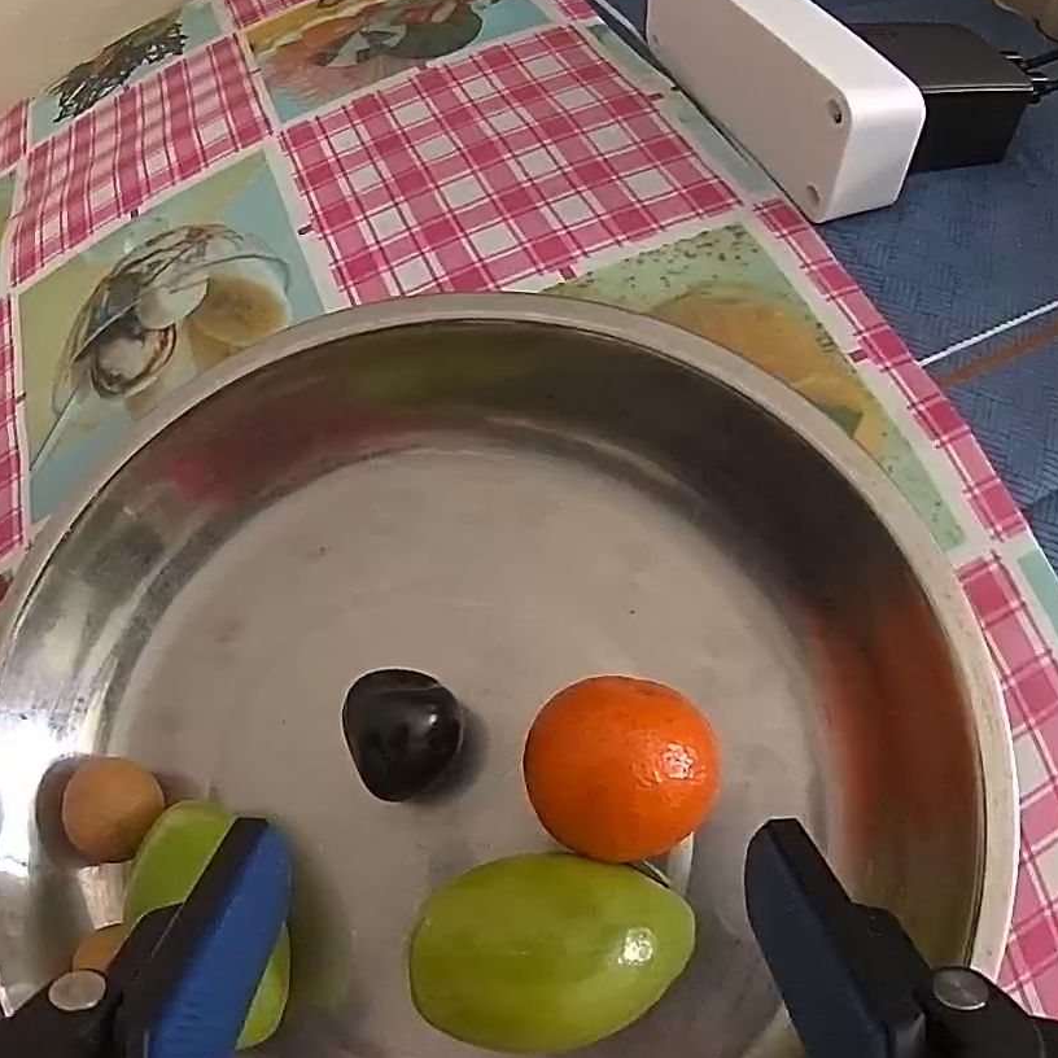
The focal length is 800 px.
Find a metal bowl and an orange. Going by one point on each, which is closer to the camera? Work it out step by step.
Metal bowl: at (511, 498), depth ≈ 18.9 cm
Orange: at (619, 755), depth ≈ 13.8 cm
Depths: 13.8 < 18.9
Closer: orange
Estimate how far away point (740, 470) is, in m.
0.164
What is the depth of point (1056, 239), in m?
0.189
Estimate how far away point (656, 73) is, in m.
0.230
